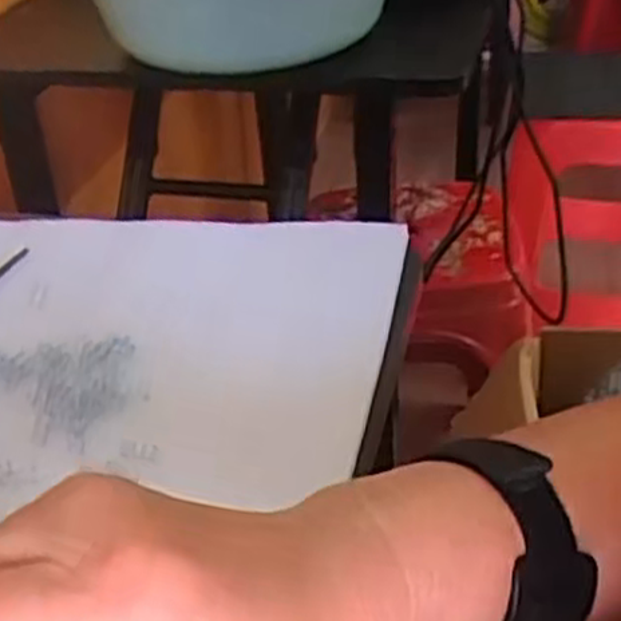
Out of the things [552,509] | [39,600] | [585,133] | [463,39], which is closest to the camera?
[39,600]

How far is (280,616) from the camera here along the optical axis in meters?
0.223

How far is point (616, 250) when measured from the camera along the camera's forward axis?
70.37 inches

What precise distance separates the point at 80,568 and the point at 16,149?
29.80 inches

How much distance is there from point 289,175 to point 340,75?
0.165 m

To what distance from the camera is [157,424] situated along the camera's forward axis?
418mm

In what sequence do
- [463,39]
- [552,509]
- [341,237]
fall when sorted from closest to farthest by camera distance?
[552,509]
[341,237]
[463,39]

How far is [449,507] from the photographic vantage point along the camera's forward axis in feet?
0.933

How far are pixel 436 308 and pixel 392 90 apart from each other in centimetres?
37.2

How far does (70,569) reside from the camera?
0.206 metres

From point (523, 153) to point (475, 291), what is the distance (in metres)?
0.407

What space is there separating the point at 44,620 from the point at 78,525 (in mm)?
24

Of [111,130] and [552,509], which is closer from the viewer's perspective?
[552,509]

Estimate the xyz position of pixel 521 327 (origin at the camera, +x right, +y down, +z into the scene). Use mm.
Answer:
(243, 19, 1131)

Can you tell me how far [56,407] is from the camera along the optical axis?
0.417 meters

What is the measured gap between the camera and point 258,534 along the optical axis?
249mm

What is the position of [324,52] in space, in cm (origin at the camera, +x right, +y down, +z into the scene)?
(1.2, -22.5, 84.0)

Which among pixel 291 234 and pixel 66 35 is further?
pixel 66 35

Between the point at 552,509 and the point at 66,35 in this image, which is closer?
the point at 552,509

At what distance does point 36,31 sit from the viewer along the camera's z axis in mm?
1007

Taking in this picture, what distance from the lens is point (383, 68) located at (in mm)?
880

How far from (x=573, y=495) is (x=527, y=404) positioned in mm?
440

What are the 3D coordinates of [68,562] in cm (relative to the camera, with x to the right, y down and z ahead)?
(-5.3, 5.5, 20.8)
